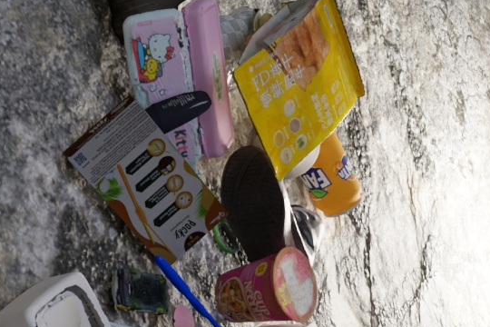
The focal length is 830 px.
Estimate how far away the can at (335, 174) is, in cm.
131.4
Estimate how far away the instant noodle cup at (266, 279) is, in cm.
108.7
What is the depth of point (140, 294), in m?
0.951
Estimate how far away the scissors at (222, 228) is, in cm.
112.0
